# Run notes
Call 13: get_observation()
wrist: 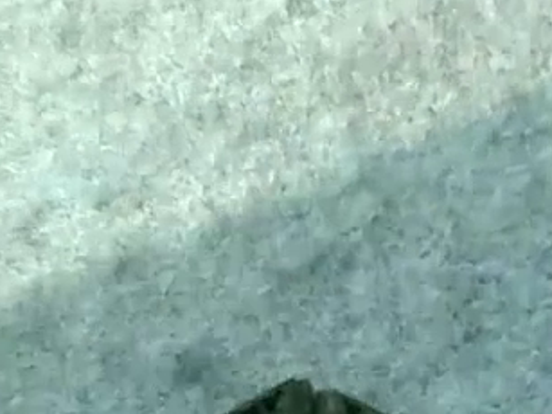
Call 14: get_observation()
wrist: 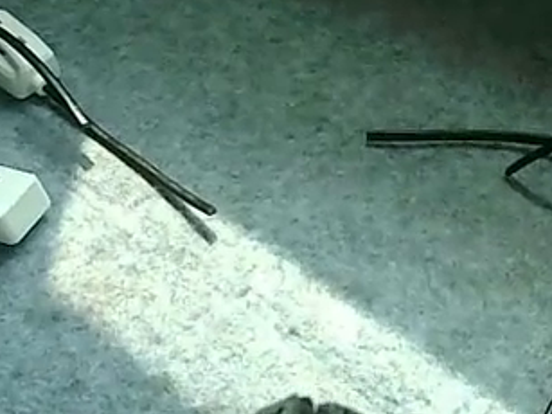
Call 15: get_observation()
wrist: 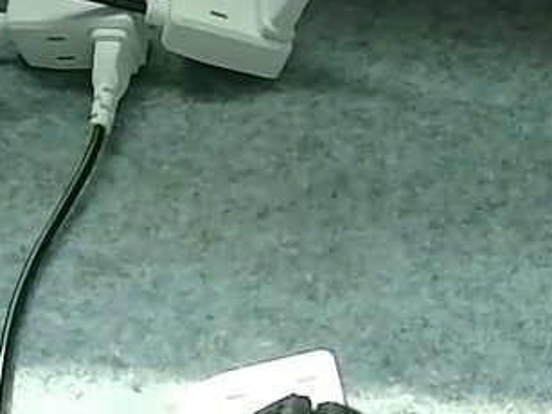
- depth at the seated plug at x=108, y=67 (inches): 12.7
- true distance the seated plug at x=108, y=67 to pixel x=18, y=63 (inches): 2.0
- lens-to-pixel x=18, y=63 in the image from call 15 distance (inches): 13.9
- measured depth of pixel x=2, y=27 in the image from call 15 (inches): 13.4
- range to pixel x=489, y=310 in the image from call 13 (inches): 5.7
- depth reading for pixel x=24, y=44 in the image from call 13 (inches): 6.7
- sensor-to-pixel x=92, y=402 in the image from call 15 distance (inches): 10.4
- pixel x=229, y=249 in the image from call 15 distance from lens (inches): 11.6
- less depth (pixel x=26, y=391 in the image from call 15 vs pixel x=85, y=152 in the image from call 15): pixel x=26, y=391 in the image from call 15
